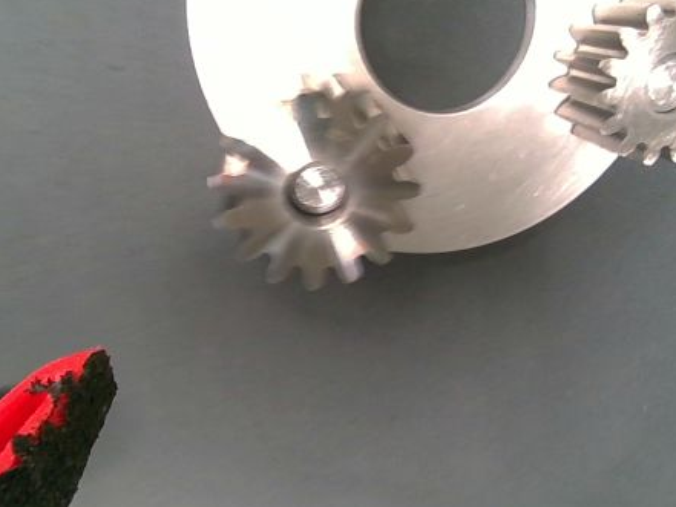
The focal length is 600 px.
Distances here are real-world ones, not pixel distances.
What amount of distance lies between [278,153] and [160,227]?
4.7cm

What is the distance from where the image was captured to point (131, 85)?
16.4 cm

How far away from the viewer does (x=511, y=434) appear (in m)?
0.229

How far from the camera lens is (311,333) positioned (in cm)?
20.1

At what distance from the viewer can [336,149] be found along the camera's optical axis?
15.4cm

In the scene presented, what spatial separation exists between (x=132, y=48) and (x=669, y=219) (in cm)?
17.9

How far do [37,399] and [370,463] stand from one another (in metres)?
0.165

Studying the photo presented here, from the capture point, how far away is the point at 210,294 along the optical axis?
19.1 centimetres

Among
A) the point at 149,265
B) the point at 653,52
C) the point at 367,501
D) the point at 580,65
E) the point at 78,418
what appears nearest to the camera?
the point at 78,418

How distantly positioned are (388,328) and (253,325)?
4.5cm

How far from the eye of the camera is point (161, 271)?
0.610 feet

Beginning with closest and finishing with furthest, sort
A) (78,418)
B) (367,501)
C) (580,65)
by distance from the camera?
1. (78,418)
2. (580,65)
3. (367,501)

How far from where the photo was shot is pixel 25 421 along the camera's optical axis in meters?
0.078

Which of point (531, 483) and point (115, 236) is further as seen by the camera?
point (531, 483)

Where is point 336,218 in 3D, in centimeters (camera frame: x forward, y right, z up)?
(15.0, 0.0, 0.9)

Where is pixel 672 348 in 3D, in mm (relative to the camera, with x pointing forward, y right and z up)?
(224, 127, -36)

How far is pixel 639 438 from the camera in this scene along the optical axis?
0.239 metres

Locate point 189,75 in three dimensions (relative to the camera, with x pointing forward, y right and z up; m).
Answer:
(0.164, -0.041, 0.049)

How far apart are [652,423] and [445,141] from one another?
0.152m

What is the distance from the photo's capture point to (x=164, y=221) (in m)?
0.180

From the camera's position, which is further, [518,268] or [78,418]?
[518,268]

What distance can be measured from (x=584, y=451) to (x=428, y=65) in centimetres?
16.6
